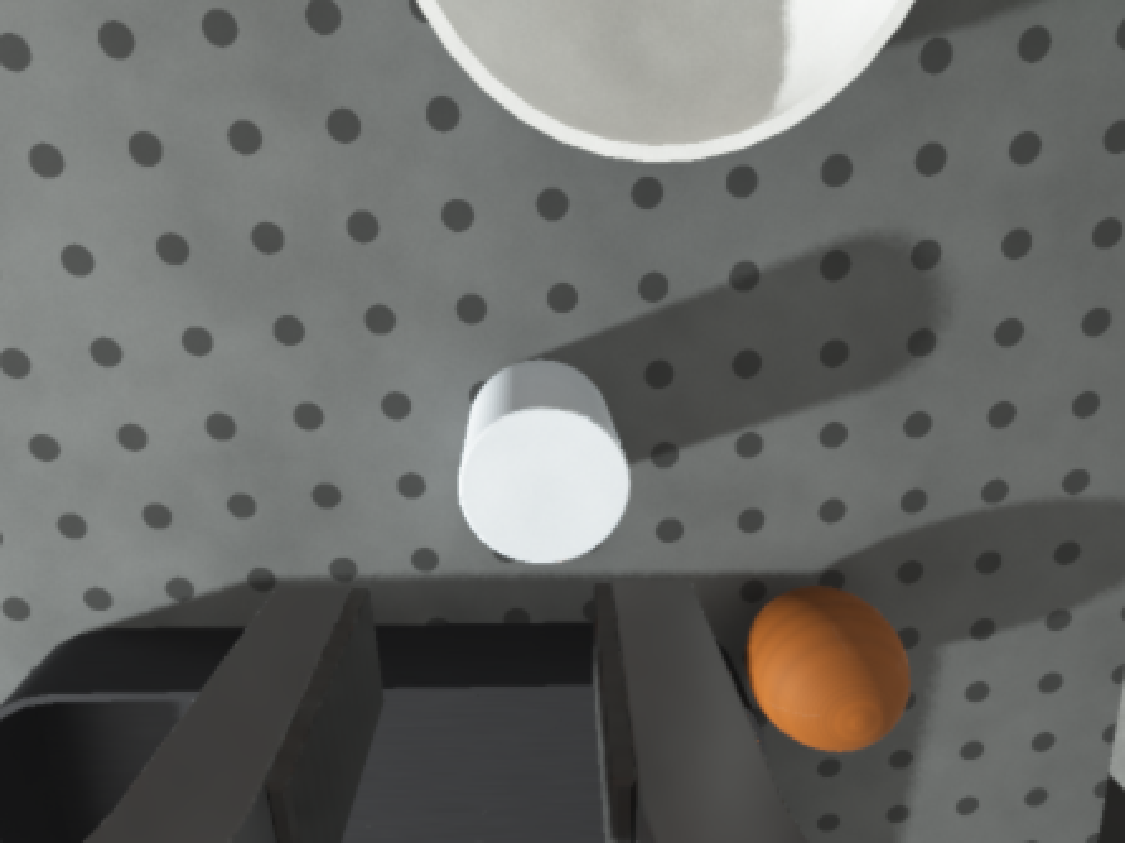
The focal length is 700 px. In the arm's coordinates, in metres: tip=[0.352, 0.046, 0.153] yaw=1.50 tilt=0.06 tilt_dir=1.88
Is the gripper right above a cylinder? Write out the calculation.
Cylinder: pixel (543, 465)
Spot straight below the gripper: (499, 433)
Error right in the image: about 0.010 m
Error up in the image: about -0.008 m
Image right, in the arm's axes = (cos(yaw), sin(yaw)) = (cos(1.50), sin(1.50)) = (0.071, 0.997)
Image up, in the arm's axes = (-sin(yaw), cos(yaw)) = (-0.997, 0.071)
Move = error right * image right + error up * image up = 0.010 * (0.071, 0.997) + (-0.008) * (-0.997, 0.071) = (0.009, 0.009) m
New position = tip + move = (0.352, 0.046) + (0.009, 0.009) = (0.361, 0.055) m
Distance to move = sqrt(0.009^2 + 0.009^2) = 0.013 m
Lined up (within 0.02 m)? 0.013 < 0.02, so yes
